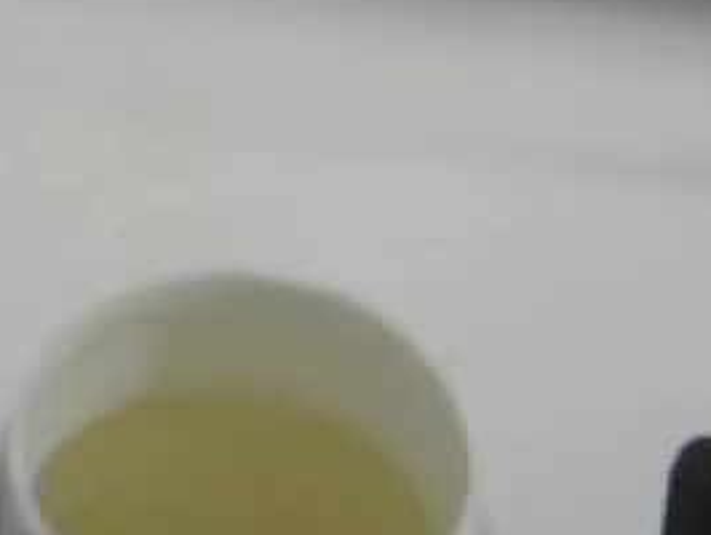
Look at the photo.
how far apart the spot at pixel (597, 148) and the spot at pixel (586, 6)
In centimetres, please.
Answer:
A string stretched from the spot at pixel (597, 148) to the spot at pixel (586, 6) would measure 7.3 centimetres.
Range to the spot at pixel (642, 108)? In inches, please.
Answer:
Relative to the camera, the spot at pixel (642, 108) sits at a depth of 14.4 inches.
